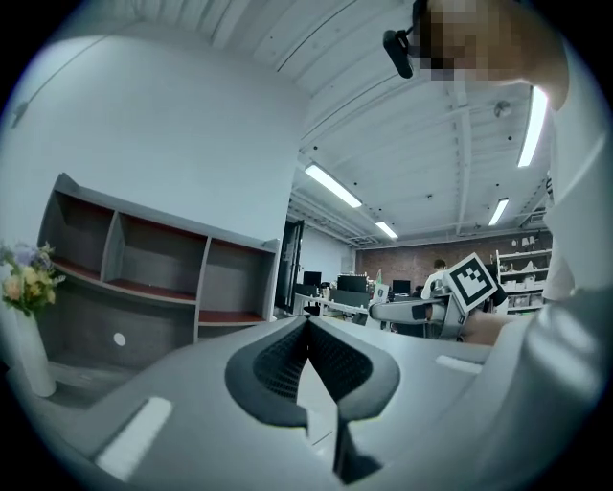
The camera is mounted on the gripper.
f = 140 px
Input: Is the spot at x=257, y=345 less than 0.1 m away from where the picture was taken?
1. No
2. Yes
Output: 2
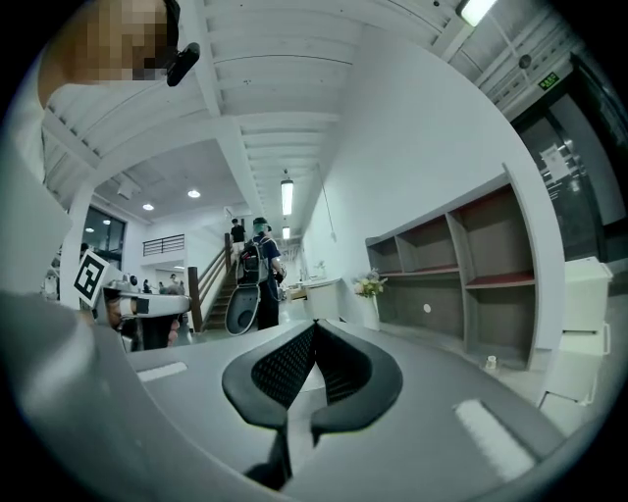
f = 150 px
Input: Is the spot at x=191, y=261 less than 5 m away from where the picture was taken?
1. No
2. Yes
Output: 2
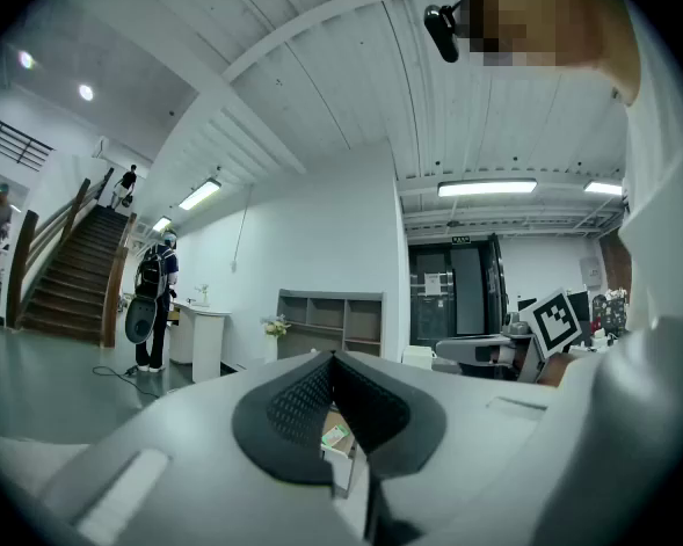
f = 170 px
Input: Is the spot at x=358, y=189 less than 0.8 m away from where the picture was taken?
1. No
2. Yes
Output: 1
